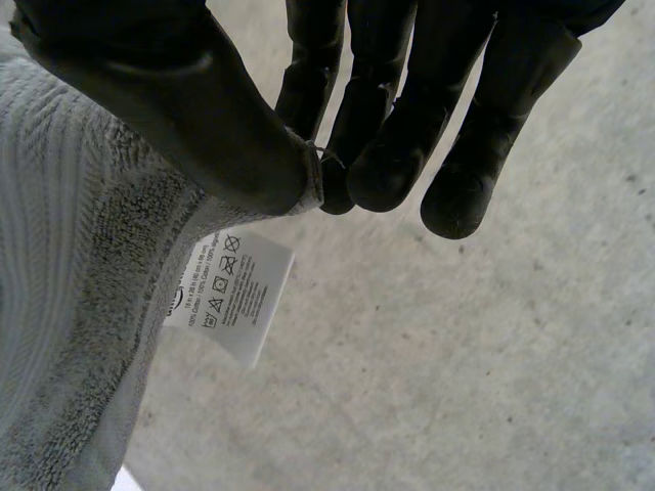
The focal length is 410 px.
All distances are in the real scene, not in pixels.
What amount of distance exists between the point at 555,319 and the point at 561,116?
30.5cm

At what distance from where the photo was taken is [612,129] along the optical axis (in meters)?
0.594

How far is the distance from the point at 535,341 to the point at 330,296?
0.988ft

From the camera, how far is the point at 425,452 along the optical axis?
1.863 feet

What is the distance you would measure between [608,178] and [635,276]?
146 millimetres

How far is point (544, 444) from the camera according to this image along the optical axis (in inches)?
21.68

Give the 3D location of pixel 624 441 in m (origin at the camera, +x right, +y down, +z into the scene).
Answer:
(0.406, 0.269, 0.540)

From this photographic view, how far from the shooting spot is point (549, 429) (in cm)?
55.3

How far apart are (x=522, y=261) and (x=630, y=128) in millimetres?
257

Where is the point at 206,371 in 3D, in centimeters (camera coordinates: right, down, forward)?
(-18.1, 20.0, 62.0)

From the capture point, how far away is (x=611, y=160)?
0.589m

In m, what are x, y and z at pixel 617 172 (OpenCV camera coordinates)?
(0.431, -0.103, 0.586)

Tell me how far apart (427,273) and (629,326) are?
286mm

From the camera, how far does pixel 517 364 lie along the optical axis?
1.865 feet

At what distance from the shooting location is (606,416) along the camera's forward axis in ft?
1.791

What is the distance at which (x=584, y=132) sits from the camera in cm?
59.9

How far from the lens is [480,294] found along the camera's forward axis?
587 millimetres

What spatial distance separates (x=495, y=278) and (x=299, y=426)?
0.361m
